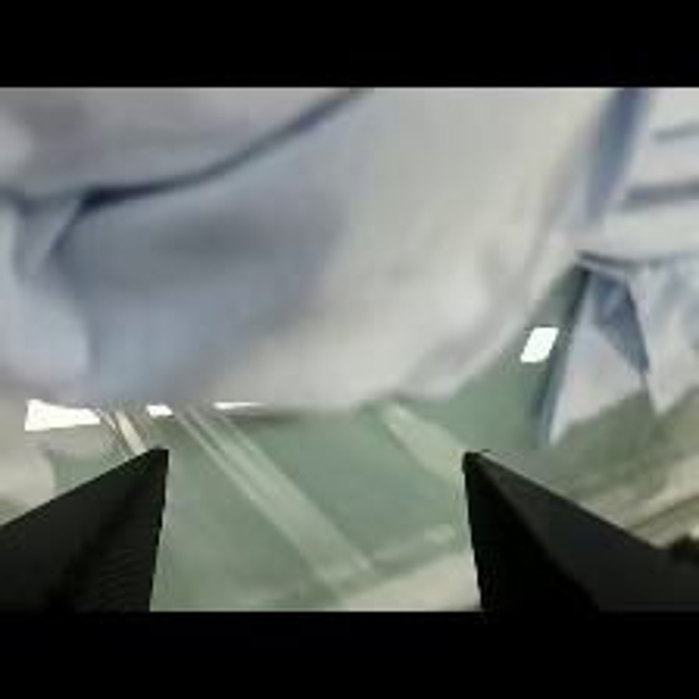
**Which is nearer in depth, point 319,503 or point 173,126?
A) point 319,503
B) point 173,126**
B

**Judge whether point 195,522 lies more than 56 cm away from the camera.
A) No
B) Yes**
A

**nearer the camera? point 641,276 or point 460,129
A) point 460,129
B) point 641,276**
A

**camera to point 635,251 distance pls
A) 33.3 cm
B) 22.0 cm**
A

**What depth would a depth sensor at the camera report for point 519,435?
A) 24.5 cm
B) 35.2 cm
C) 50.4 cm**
B

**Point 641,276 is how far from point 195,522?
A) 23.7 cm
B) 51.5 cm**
A

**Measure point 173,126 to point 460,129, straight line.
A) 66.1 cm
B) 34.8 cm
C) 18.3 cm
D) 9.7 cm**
D

